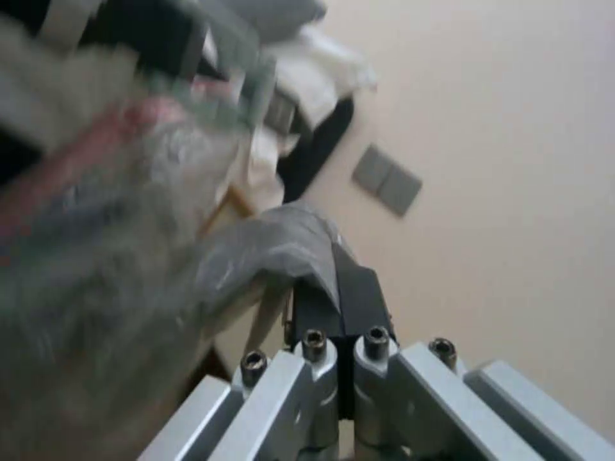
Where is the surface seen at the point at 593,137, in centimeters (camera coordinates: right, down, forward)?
(65.1, -16.1, 70.0)

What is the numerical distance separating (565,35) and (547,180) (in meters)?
0.32

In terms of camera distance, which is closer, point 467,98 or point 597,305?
point 597,305

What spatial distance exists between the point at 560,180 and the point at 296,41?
0.68 meters

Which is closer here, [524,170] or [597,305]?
[597,305]

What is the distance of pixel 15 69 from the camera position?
32.8cm

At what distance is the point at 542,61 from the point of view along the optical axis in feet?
2.59

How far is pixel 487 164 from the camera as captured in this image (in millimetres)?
768

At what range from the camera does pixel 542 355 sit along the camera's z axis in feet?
2.02

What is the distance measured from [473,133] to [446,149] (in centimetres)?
7.3

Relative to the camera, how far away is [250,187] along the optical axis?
71.8 cm

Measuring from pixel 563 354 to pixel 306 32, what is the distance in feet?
2.66

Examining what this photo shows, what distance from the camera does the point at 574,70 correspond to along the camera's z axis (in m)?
0.76

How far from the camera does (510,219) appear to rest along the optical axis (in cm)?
71.3

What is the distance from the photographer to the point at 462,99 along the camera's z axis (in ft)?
2.76

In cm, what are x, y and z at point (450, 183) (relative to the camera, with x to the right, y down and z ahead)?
(36.2, -9.1, 78.6)

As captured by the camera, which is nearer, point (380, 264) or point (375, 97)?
point (380, 264)
